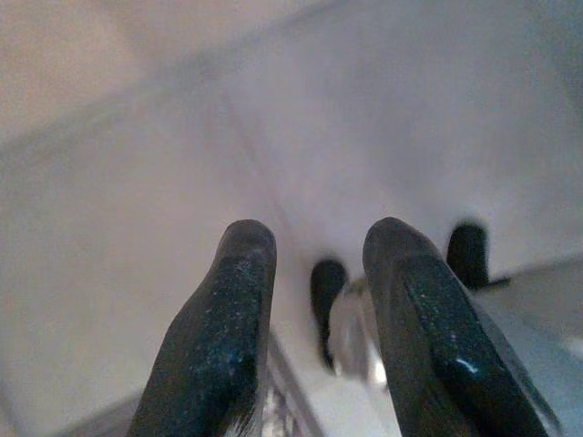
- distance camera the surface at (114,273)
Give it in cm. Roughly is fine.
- approximately 64 cm
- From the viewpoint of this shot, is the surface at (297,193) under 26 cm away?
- no
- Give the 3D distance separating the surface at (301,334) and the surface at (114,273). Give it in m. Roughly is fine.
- approximately 0.34 m
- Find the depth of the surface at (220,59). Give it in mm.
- approximately 615 mm
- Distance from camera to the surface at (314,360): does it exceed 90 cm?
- no
